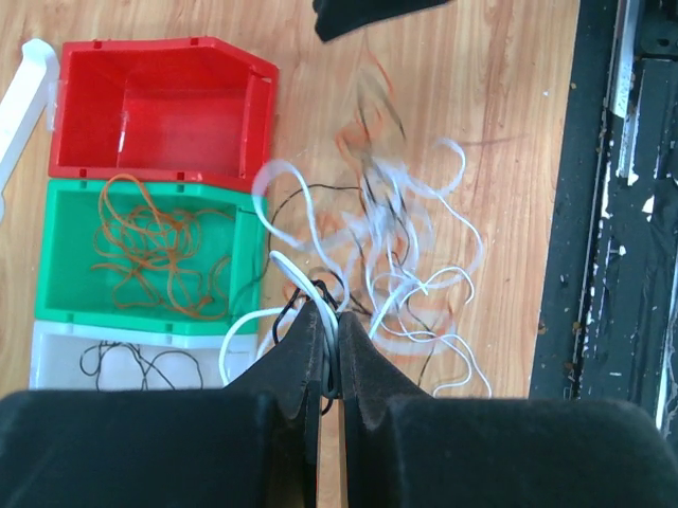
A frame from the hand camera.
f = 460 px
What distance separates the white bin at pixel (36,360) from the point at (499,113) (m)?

0.453 meters

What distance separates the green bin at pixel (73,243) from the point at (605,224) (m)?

0.465 meters

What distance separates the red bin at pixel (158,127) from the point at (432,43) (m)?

0.278 meters

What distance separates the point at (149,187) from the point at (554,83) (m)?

0.361 meters

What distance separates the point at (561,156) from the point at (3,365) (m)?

0.588 meters

